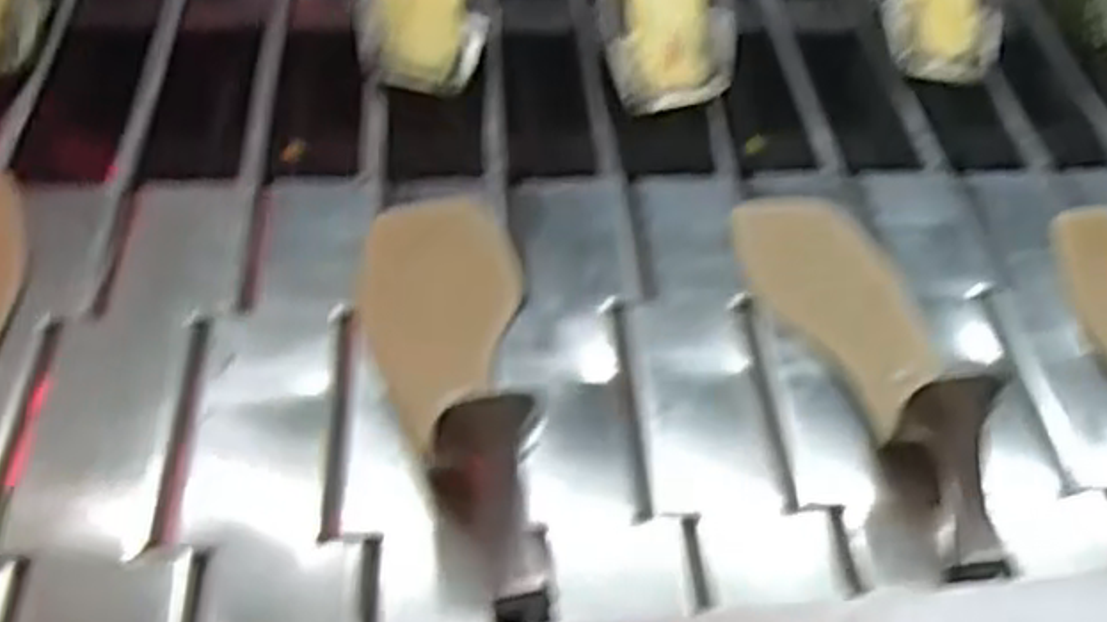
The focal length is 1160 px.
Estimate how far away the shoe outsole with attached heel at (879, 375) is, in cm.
53.4
